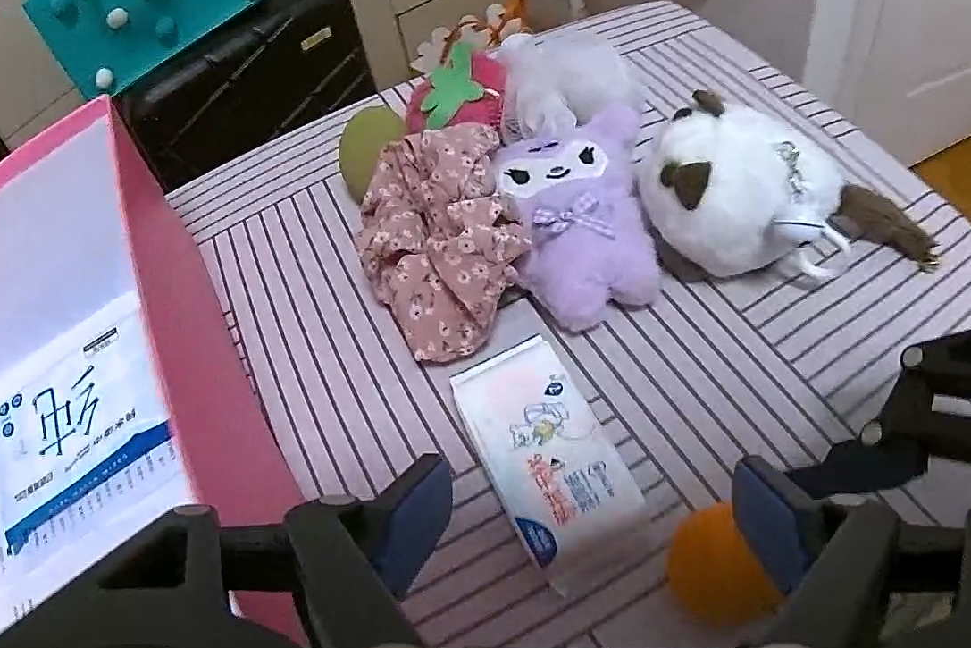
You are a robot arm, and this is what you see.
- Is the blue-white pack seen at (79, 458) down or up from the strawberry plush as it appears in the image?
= down
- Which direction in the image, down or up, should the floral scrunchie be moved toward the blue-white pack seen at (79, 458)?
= down
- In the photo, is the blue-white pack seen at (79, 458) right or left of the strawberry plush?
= left
